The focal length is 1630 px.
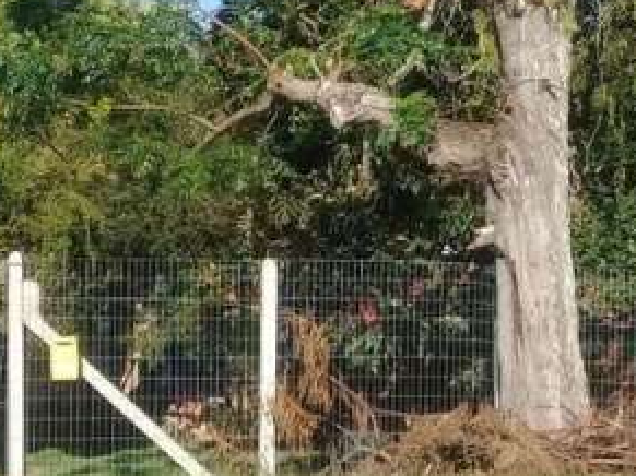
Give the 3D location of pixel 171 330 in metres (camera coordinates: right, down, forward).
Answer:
(-1.17, 0.74, 13.00)

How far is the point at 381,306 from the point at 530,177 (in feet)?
5.33

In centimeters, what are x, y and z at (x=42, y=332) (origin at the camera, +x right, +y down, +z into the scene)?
(-211, 73, 1243)

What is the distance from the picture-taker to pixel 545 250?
13.3m

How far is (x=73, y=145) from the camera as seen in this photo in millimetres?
19715

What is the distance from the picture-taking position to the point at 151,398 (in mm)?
13085

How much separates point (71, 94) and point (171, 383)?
3027 millimetres

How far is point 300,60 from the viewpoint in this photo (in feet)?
46.2

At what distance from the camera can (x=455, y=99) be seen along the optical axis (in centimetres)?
1520

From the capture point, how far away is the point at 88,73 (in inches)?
560

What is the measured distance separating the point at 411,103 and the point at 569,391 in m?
2.67

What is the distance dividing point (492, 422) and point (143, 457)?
9.13 feet

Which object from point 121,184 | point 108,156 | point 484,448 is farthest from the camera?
point 121,184

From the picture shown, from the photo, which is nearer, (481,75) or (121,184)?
(481,75)

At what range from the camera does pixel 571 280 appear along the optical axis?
1339 cm

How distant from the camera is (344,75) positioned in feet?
45.8

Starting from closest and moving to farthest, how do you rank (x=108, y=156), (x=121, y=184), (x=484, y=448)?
(x=484, y=448) → (x=108, y=156) → (x=121, y=184)

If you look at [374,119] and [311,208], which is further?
[311,208]

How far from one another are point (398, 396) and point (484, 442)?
3.25 feet

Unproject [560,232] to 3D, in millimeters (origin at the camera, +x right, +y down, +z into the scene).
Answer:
(2000, -45, 13414)

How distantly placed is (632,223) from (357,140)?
2.88m

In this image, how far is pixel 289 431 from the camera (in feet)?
42.5
